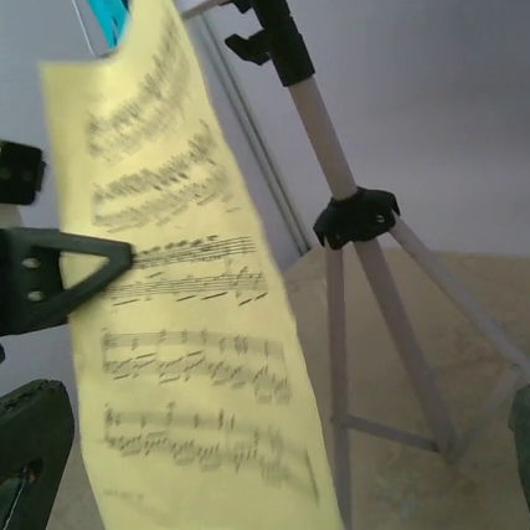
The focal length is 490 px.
Q1. If we want the gripper closer to the tripod leg at (335, 291), do we nudge it right or left?
A1. right

Q2. If the camera-carrying gripper advances 13 cm, do the fingertips stop short of the point even with the tripod leg at (335, 291)?
A2. Yes

